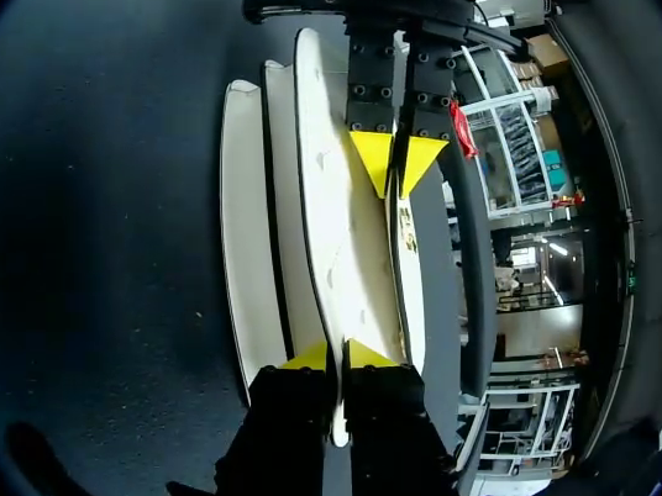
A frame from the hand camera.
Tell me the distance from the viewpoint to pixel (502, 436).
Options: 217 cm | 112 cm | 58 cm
217 cm
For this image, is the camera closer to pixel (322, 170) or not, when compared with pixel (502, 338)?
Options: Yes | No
Yes
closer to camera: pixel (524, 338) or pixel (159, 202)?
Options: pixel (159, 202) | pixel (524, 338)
pixel (159, 202)
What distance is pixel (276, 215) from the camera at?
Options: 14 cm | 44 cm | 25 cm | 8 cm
14 cm
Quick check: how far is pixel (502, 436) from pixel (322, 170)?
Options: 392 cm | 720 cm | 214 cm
392 cm
